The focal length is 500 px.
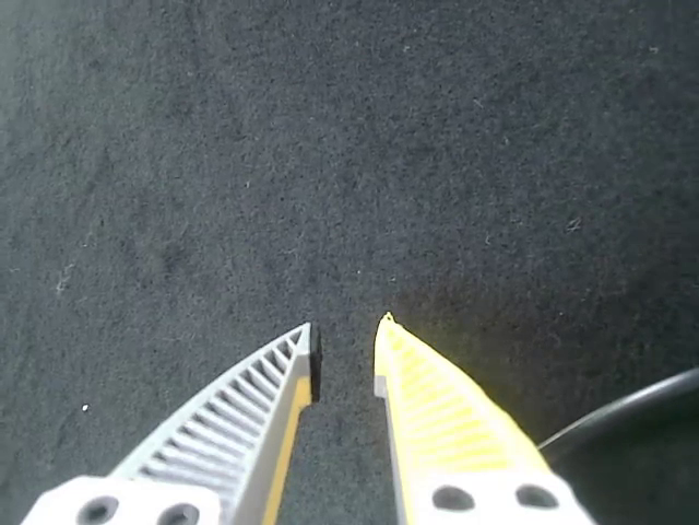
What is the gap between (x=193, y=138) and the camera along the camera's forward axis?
0.667 feet

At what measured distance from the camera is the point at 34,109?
242 millimetres

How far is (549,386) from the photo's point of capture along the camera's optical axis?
13.9cm

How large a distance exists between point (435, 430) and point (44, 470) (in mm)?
177

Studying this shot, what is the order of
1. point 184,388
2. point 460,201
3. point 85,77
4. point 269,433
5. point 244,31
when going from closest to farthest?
point 269,433
point 460,201
point 184,388
point 244,31
point 85,77

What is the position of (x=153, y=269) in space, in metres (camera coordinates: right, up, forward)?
(-0.073, -0.005, 0.197)

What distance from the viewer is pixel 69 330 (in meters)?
0.205

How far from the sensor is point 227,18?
0.694ft

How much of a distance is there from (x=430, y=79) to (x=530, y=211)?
5.8 cm

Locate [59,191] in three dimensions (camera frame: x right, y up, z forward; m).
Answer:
(-0.125, 0.029, 0.224)

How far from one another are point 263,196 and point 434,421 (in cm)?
11.6

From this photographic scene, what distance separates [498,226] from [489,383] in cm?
4.7

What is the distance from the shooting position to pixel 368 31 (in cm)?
18.5

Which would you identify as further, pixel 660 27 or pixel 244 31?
pixel 244 31

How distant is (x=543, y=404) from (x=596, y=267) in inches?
1.62

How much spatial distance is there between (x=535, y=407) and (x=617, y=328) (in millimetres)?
31

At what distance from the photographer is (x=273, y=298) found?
17.5cm

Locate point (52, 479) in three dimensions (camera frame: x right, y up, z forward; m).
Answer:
(-0.111, -0.087, 0.194)

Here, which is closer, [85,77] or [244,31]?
[244,31]

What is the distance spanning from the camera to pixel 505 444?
0.085 m

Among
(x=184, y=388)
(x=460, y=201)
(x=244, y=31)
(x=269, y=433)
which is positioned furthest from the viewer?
(x=244, y=31)

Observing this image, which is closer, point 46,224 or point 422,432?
point 422,432

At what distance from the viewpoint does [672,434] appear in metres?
0.126
